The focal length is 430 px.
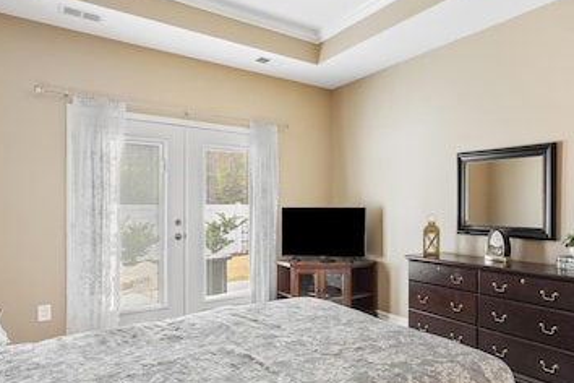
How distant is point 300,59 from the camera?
4416mm

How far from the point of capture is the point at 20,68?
3875mm

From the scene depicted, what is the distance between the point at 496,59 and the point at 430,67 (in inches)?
29.2

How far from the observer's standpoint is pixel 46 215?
3915mm

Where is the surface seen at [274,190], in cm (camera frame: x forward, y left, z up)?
(490, 9, -1)

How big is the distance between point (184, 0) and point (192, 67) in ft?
2.61

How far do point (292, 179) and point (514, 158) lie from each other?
2.54 metres

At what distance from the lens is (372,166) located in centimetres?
478

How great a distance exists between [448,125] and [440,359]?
2785 mm

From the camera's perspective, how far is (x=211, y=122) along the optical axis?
15.2 ft

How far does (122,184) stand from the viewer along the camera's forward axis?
13.9 ft

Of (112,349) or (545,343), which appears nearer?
(112,349)

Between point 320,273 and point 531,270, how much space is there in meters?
2.20

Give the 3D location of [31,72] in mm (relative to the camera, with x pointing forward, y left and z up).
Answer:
(3914, 1986, 932)

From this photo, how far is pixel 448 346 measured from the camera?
1748 mm

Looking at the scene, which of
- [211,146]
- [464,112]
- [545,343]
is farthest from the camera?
[211,146]

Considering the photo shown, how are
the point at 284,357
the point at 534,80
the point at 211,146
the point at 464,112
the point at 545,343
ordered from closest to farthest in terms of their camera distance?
the point at 284,357, the point at 545,343, the point at 534,80, the point at 464,112, the point at 211,146

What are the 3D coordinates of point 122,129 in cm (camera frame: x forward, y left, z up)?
(413, 139, 53)

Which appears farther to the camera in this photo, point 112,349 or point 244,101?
point 244,101

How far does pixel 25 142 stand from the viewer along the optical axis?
12.7 feet

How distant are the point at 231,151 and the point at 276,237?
3.45ft

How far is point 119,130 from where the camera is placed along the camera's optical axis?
412 cm

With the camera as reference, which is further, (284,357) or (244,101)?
(244,101)
